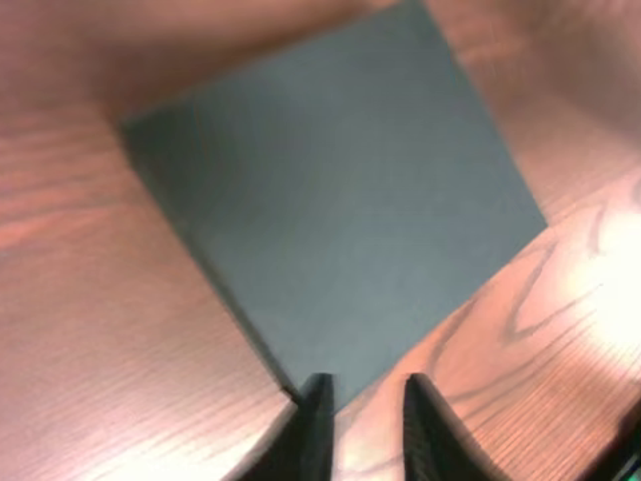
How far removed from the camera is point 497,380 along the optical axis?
0.36 metres

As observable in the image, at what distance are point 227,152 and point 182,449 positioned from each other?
0.615 ft

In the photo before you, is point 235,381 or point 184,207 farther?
point 235,381

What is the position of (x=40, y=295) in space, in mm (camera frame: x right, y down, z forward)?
(-160, 32, 265)

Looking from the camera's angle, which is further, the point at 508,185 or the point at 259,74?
the point at 508,185

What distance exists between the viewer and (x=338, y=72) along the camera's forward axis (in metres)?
0.25

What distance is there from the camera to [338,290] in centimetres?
23.4

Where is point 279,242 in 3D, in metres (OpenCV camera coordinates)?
(-0.020, 0.001, 0.227)

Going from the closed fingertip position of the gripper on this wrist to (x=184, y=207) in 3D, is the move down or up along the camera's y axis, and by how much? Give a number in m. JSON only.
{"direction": "up", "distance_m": 0.049}

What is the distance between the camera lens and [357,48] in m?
0.25

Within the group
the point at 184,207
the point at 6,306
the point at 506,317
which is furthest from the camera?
the point at 506,317

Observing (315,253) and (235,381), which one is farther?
(235,381)

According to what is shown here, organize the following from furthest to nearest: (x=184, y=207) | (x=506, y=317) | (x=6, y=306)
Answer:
(x=506, y=317), (x=6, y=306), (x=184, y=207)

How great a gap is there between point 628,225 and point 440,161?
1.026 feet

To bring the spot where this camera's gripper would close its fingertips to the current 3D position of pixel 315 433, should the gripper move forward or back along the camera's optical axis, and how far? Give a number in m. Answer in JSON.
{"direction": "back", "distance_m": 0.028}

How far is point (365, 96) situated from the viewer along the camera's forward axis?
25.1cm

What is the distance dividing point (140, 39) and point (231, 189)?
151 mm

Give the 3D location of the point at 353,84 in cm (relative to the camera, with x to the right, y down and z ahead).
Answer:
(1.9, -9.0, 24.9)

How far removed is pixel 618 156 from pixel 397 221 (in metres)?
0.35

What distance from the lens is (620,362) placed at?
410mm

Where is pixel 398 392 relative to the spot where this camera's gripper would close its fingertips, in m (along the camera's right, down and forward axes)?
(0.052, 0.083, 0.234)

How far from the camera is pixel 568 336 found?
0.39 meters

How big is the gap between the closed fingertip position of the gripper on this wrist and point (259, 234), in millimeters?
140

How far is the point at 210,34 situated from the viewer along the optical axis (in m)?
0.31

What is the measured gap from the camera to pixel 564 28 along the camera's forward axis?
1.428 ft

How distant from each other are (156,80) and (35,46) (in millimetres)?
68

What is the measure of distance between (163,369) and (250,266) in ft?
0.36
